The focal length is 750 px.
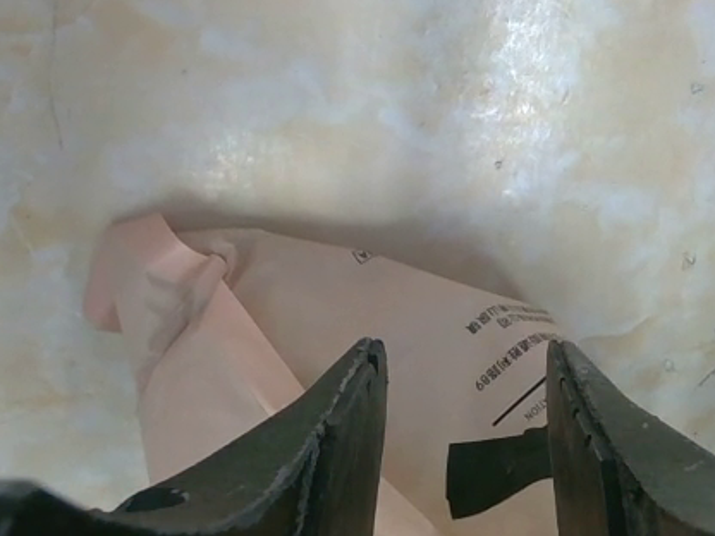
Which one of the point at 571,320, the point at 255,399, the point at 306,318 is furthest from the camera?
the point at 571,320

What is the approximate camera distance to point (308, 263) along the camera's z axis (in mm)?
204

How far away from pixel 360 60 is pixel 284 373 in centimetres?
8.0

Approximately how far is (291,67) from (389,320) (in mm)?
69

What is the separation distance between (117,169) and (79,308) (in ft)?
0.14

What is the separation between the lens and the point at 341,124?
0.20 metres

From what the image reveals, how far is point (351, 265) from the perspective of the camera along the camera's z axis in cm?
20.5

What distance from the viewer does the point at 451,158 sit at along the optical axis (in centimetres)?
20.9

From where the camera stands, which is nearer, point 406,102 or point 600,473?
point 600,473

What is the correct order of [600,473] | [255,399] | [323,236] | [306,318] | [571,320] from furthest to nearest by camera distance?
1. [571,320]
2. [323,236]
3. [306,318]
4. [255,399]
5. [600,473]

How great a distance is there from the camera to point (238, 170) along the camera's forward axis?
0.20 metres

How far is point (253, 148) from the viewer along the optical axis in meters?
0.20

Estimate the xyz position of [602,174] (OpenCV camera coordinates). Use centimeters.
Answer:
(7.5, -2.9, 22.0)

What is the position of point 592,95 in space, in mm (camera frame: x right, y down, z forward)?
(67, -50, 205)

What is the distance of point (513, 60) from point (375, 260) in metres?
0.07

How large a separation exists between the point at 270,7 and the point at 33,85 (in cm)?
5.7

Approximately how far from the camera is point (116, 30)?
17.9cm

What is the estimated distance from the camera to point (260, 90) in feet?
0.63

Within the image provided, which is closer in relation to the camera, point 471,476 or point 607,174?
point 471,476

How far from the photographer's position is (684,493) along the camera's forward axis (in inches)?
2.81

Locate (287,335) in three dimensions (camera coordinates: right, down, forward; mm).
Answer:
(-17, 17, 191)

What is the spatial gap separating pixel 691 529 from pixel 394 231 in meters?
0.17

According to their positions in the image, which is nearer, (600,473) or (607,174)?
(600,473)
